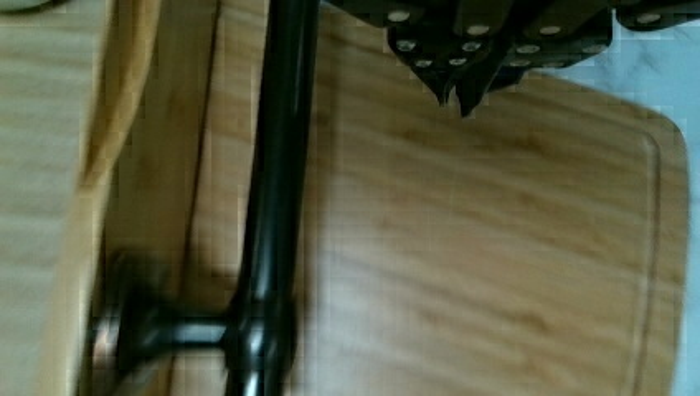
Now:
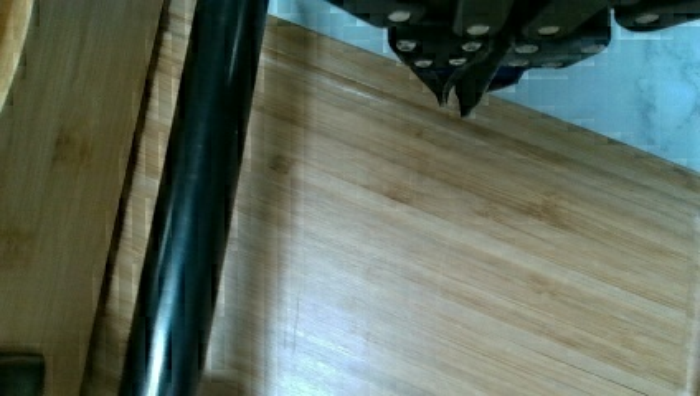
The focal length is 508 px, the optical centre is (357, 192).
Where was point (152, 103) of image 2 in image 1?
[214, 76]
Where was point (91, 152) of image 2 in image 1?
[185, 111]
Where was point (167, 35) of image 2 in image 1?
[220, 19]
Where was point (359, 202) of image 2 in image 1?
[384, 144]
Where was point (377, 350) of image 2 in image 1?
[405, 255]
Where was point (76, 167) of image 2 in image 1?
[178, 121]
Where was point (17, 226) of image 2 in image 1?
[152, 160]
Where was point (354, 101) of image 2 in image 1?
[375, 65]
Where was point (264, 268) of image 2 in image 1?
[314, 198]
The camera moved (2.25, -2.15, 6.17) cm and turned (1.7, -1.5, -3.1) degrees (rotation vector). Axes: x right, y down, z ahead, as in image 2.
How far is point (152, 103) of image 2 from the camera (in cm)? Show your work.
Same point in image 1: (214, 76)
Lens distortion: small
Without the rotation = (214, 76) rotated by (-1.7, 1.5, 3.1) degrees = (235, 85)
Disparity in x = 235 - 152 = 83 px
Pixels from centre = 235 - 357 = -122 px
Depth = (focal length * move right - pixels from centre * move ahead) / disparity = (508 * 2.25 - (-122) * 6.17) / 83 = (1143 - (-752.74)) / 83 = 1895.74 / 83 = 22.8 cm
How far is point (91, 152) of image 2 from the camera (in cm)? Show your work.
Same point in image 1: (185, 111)
Lens distortion: small
Without the rotation = (185, 111) rotated by (-1.7, 1.5, 3.1) degrees = (205, 118)
Disparity in x = 205 - 91 = 114 px
Pixels from centre = 205 - 357 = -152 px
Depth = (focal length * move right - pixels from centre * move ahead) / disparity = (508 * 2.25 - (-152) * 6.17) / 114 = (1143 - (-937.84)) / 114 = 2080.84 / 114 = 18.3 cm
